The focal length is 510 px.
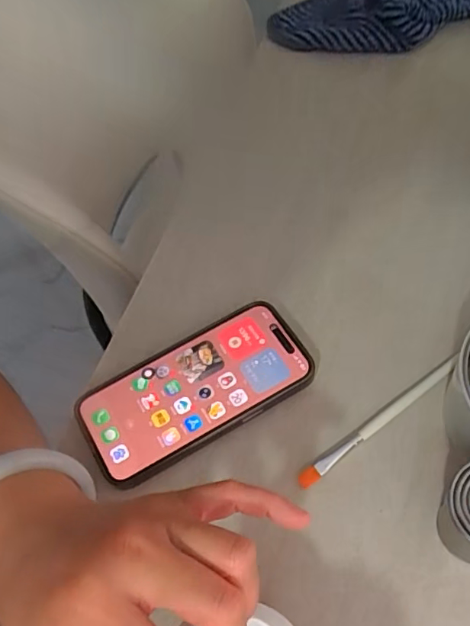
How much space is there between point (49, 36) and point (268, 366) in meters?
0.992

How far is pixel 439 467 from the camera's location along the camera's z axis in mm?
312

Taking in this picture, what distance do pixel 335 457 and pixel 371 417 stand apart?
39mm

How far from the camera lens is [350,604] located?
26.8 cm

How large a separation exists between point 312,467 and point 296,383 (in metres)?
0.062

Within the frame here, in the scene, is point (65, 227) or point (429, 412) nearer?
point (429, 412)

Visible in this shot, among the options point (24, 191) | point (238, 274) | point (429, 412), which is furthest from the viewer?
point (24, 191)

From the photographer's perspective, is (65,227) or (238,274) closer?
(238,274)

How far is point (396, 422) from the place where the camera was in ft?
1.091

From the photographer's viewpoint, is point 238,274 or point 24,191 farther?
point 24,191

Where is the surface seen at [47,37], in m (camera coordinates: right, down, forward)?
(-0.322, -0.461, 1.141)

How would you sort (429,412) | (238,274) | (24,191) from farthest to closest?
(24,191) → (238,274) → (429,412)

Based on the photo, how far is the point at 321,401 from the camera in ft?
1.160

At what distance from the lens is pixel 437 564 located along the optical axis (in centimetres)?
27.2

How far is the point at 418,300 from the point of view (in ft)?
1.304

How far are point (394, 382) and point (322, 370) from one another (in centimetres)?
5.3

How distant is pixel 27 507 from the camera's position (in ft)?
0.816

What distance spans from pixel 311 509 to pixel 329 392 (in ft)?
0.293

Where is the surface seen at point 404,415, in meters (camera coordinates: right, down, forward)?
(0.117, 0.072, 0.335)

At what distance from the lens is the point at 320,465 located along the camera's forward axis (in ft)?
1.042

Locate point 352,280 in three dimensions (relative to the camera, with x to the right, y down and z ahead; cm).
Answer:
(9.5, -2.0, 41.6)

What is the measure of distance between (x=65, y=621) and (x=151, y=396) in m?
0.194

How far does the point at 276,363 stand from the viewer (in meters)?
0.362
